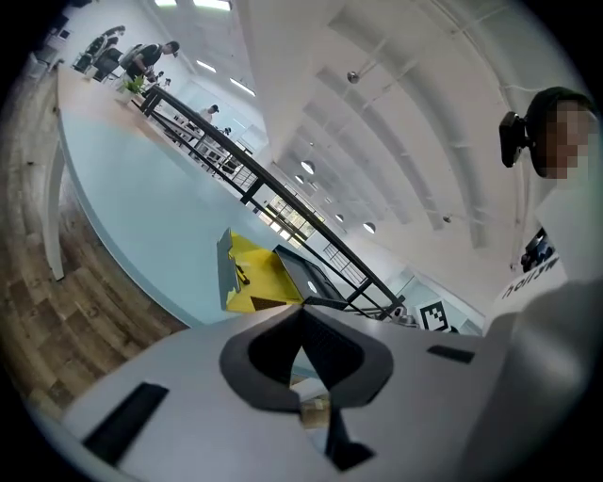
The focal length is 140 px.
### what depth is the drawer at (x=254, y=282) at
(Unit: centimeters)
32.1 cm, roughly.

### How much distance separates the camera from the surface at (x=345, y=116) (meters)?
It's 2.894 m away.

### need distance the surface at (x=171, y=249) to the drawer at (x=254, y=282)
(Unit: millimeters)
190 mm or so.

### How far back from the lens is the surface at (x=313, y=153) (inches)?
Somewhere near 193.2 in.

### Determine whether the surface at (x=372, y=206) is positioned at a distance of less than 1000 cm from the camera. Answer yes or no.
Yes.

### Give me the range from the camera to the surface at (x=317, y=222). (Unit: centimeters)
Roughly 111.0 cm from the viewpoint.

